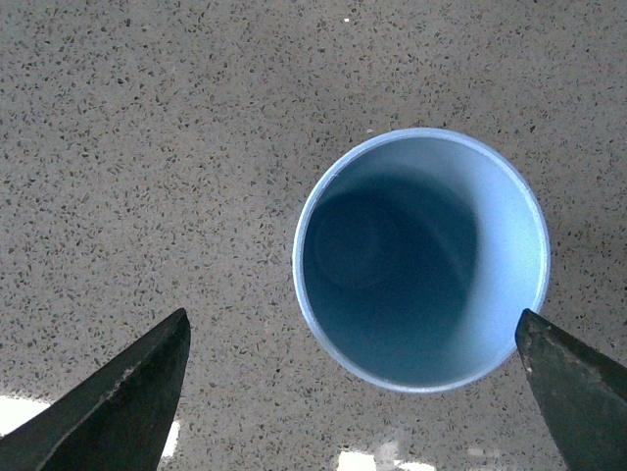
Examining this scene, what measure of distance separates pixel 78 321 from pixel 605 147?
12.41 inches

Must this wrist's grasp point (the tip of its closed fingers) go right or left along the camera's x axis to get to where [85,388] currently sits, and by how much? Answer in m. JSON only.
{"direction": "left", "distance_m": 0.050}

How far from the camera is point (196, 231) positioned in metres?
0.209

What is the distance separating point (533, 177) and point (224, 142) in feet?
0.584

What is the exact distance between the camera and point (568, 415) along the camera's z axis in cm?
8.1

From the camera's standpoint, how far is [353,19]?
0.218m

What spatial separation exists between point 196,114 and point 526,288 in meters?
0.177

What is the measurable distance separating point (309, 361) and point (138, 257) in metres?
0.107

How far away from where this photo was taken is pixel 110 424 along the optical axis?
0.219ft

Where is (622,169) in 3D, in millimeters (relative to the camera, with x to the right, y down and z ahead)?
(186, -43, 233)

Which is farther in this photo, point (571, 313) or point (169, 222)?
point (571, 313)

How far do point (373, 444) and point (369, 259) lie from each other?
0.338 ft

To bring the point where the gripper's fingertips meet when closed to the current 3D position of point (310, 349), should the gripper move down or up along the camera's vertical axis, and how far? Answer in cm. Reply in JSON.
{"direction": "down", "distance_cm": 3.8}

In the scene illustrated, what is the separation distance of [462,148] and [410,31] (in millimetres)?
141

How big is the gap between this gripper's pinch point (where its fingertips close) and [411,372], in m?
0.033

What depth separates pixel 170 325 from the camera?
90 mm

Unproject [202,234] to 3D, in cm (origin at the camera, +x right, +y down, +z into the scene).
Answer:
(-5.9, -0.4, 20.9)

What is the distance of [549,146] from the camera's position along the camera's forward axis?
0.229 meters

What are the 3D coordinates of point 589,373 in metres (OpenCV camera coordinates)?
(0.054, 0.026, 0.076)

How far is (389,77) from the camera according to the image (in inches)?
8.65

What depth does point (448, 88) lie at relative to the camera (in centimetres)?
22.3

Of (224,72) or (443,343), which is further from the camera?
(224,72)

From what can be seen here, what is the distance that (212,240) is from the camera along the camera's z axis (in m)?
0.210

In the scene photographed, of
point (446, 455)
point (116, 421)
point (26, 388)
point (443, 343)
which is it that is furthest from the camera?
point (446, 455)

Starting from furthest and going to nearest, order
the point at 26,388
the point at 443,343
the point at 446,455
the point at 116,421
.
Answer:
1. the point at 446,455
2. the point at 26,388
3. the point at 443,343
4. the point at 116,421

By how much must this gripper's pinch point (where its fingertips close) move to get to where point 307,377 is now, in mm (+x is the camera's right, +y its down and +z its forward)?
(-12, 53, 112)

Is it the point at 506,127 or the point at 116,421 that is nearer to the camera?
the point at 116,421
